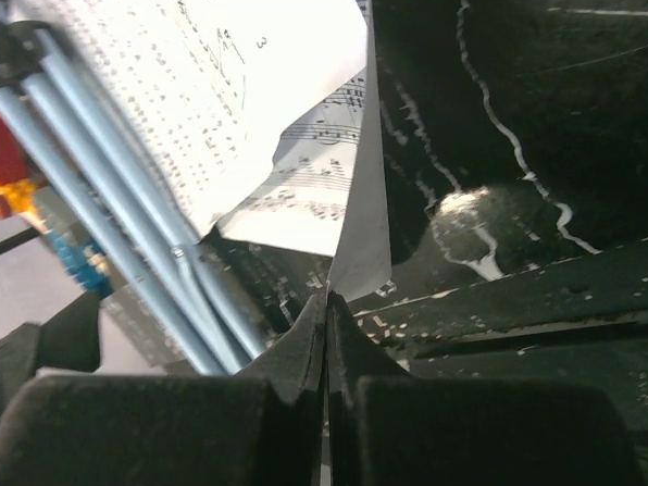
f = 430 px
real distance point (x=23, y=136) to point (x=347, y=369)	28.8 cm
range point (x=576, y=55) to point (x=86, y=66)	29.0 cm
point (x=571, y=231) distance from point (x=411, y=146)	6.0 cm
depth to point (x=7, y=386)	27.8 cm
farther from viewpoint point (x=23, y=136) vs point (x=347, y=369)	Point (x=23, y=136)
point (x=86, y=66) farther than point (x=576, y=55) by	17.5 cm
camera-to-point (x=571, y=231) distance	13.3 cm
